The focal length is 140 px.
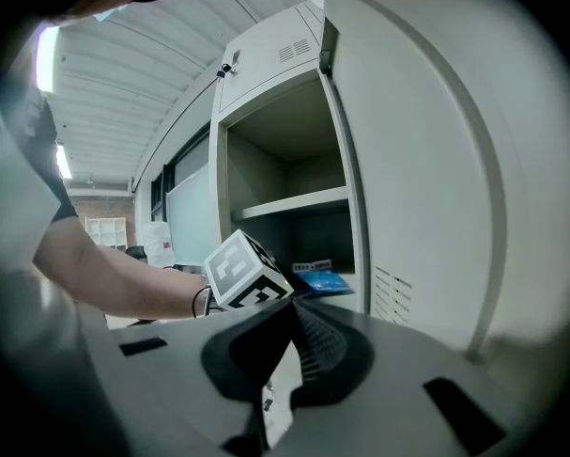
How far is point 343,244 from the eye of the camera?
555 mm

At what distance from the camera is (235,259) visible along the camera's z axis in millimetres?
151

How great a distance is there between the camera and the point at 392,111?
0.220 ft

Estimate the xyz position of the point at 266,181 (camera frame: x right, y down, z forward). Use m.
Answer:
(-0.065, -0.159, 0.471)

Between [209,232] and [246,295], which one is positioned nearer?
[246,295]

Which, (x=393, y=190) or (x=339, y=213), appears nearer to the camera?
(x=393, y=190)

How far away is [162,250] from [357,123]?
1.62 m

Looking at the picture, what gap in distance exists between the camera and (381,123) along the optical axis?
0.09 metres

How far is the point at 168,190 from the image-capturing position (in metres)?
2.30

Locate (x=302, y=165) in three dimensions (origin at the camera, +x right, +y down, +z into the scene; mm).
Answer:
(80, -290, 612)

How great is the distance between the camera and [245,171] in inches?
14.58

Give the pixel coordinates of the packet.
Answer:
(323, 282)

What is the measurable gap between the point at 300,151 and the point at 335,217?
0.991 feet

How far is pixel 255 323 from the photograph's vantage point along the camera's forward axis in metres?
0.07

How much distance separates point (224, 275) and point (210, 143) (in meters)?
0.31

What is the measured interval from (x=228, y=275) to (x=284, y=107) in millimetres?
338

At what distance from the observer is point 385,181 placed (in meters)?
0.11

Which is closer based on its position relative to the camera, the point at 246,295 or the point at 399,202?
the point at 399,202
